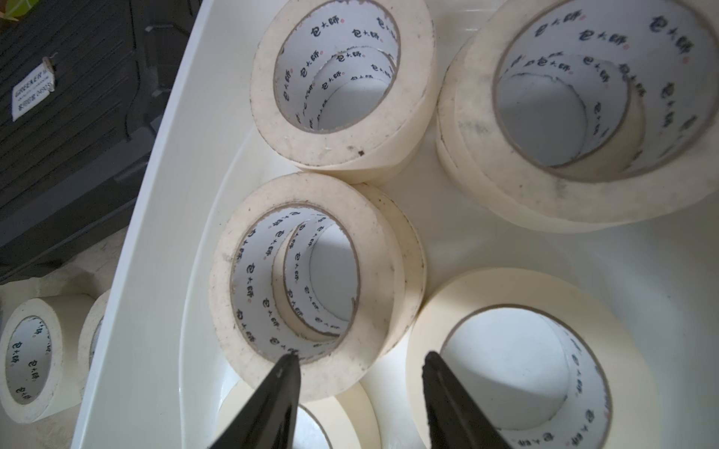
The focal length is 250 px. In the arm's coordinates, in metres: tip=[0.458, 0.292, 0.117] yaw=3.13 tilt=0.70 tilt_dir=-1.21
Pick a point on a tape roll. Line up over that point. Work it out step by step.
Tape roll: pixel (330, 47)
Going straight down, the gripper lands at: (374, 349)
Error right in the image: about -0.037 m
Error up in the image: about 0.182 m
Image right, in the arm's axes = (cos(yaw), sin(yaw)) = (cos(3.13), sin(3.13)) = (-1.000, 0.012)
Image up, in the arm's axes = (-sin(yaw), cos(yaw)) = (-0.012, -1.000)
Move = error right * image right + error up * image up = -0.037 * (-1.000, 0.012) + 0.182 * (-0.012, -1.000) = (0.035, -0.182) m
New position = tip + move = (0.458, 0.292) + (0.035, -0.182) = (0.493, 0.110) m
Distance to move = sqrt(0.035^2 + (-0.182)^2) = 0.185 m
Lined up already (within 0.02 m)? 0.185 >= 0.02, so no
